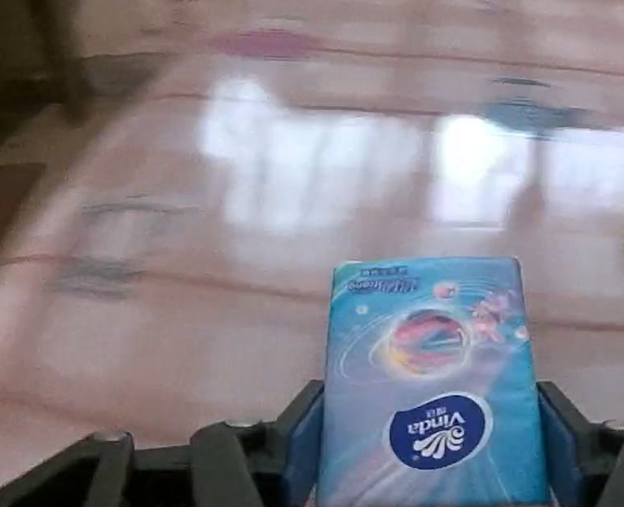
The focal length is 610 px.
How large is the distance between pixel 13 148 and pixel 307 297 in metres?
1.143

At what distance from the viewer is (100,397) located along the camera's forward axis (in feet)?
0.712

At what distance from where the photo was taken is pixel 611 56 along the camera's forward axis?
0.359 metres

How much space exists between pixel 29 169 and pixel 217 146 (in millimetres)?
929

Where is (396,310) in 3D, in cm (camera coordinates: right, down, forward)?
(2.1, 1.4, 15.3)

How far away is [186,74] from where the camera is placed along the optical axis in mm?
380

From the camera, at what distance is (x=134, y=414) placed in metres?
0.211

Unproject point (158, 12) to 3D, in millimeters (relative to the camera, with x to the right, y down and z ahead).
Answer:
(-321, -470, 1127)

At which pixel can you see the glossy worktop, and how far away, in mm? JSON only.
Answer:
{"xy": [351, 141], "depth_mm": 312}

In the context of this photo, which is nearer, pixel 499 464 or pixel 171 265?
pixel 499 464

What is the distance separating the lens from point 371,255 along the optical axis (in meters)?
0.255

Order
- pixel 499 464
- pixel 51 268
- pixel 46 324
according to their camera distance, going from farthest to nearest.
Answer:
pixel 51 268 → pixel 46 324 → pixel 499 464

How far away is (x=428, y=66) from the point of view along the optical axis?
0.360 meters

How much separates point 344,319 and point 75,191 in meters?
0.210

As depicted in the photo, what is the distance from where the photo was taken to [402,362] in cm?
14.2

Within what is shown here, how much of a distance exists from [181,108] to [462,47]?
184mm

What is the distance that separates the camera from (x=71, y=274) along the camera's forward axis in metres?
0.263

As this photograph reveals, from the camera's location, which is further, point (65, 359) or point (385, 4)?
point (385, 4)
